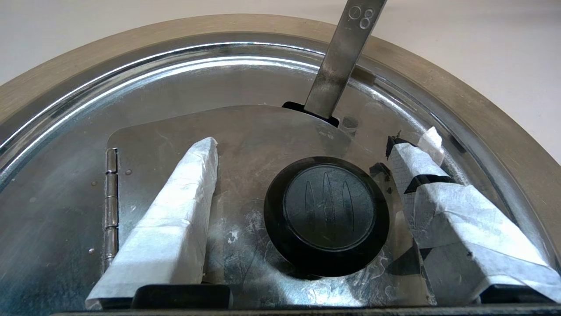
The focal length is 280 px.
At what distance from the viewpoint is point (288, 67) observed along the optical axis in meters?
0.164

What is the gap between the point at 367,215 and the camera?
9.2cm

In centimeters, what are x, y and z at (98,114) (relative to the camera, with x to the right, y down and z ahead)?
(-9.5, -2.3, 14.4)

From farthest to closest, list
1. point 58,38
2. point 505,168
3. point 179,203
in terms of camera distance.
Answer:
1. point 58,38
2. point 505,168
3. point 179,203

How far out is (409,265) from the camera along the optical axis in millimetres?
111

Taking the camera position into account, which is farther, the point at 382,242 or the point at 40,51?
the point at 40,51

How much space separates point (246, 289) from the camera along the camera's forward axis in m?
0.101

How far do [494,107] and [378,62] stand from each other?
0.213 ft

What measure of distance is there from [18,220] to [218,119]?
9.4cm

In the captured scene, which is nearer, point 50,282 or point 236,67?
point 50,282

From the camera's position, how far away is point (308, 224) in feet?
0.298

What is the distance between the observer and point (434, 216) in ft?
0.274

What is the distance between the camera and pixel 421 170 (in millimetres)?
97

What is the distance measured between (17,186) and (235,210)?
99 millimetres

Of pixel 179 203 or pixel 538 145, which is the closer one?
pixel 179 203

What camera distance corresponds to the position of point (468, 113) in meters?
0.143

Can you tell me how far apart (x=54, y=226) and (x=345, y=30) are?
0.150 metres

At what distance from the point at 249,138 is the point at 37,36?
0.524ft

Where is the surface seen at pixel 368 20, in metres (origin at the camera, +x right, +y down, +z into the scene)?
(0.036, -0.058, 0.117)

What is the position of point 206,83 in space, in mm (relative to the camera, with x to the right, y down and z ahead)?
(-42, -43, 158)

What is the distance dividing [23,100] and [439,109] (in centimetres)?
20.9

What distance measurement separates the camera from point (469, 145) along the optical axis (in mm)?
133

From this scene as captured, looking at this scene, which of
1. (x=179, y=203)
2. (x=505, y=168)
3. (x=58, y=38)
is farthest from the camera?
(x=58, y=38)
